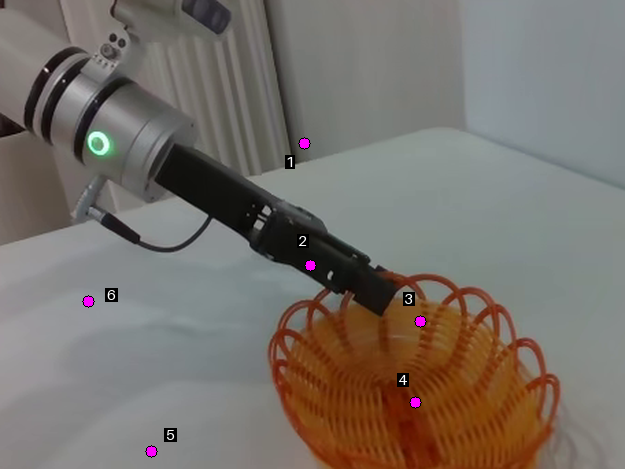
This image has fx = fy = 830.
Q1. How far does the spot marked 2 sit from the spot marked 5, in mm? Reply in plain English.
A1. Measured in 3D, the distance from the spot marked 5 to the spot marked 2 is 130 millimeters.

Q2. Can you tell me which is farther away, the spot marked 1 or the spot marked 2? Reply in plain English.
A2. Between the spot marked 1 and the spot marked 2, the object deeper in the scene is the spot marked 1.

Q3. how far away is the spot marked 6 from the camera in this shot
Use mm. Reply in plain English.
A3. The camera depth at the spot marked 6 is 629 millimeters.

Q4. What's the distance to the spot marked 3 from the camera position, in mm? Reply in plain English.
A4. The camera sees the spot marked 3 at a depth of 469 millimeters.

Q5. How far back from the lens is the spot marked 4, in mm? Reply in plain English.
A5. Measured from the camera, the spot marked 4 is 436 millimeters away.

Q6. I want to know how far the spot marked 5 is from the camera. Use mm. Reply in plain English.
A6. The depth of the spot marked 5 is 439 millimeters.

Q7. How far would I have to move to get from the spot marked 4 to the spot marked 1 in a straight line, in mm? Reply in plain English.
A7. The spot marked 4 and the spot marked 1 are 1649 millimeters apart.

